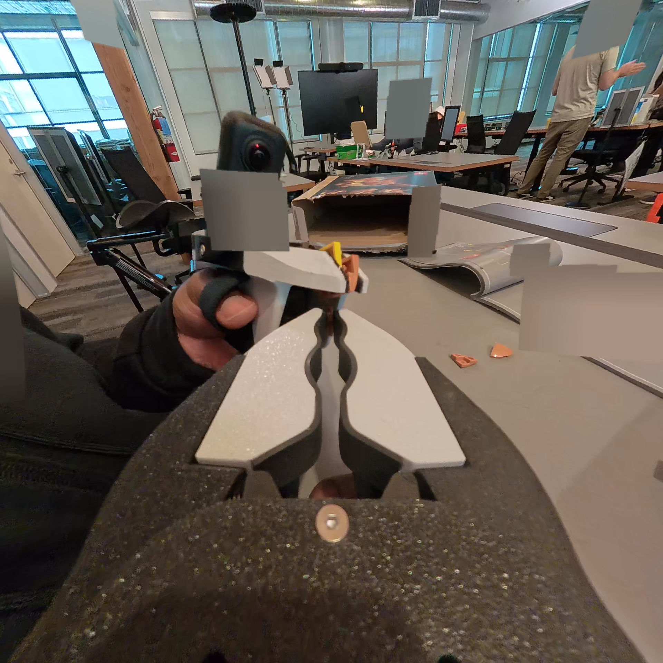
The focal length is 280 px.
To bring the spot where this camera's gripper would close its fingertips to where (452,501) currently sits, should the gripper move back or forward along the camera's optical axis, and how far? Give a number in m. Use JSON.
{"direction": "back", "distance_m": 0.087}

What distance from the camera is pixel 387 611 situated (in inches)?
1.59

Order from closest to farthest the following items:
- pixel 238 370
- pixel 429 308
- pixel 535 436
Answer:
pixel 238 370 → pixel 535 436 → pixel 429 308

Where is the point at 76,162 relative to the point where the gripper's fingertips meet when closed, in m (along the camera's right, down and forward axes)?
(-1.170, -0.766, 1.132)

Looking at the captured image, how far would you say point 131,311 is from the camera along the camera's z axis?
2113 millimetres

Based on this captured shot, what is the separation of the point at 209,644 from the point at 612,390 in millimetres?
292

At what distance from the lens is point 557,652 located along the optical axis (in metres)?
0.037

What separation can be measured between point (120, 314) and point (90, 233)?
9.706 ft

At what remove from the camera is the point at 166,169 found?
2.439 meters

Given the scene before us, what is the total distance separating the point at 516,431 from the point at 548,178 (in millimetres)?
4447

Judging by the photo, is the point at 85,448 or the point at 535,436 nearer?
the point at 85,448

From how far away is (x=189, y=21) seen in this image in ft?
15.889

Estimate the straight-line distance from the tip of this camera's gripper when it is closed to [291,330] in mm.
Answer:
40

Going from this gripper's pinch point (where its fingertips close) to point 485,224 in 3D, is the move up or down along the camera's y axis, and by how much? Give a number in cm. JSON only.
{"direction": "up", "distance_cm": 20.3}

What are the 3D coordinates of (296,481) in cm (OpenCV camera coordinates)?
(-2.2, 9.6, 17.9)

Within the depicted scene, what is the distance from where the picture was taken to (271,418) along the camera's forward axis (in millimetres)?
73

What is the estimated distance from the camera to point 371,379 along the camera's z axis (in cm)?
8.6

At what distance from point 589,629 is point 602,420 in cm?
21.6

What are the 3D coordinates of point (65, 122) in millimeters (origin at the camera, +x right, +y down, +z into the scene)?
(-4078, -3196, 4258)

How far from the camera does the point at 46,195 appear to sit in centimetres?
308.8

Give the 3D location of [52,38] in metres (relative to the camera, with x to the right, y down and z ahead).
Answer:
(-3.786, -3.969, 3.772)

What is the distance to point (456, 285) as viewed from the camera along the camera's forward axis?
1.202ft

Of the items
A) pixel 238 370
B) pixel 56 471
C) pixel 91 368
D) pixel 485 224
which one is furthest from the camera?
pixel 485 224

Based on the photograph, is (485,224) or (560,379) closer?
(560,379)

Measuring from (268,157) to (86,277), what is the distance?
3.572 metres

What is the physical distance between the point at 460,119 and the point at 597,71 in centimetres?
254.3

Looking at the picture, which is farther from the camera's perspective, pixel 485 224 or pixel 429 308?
pixel 485 224
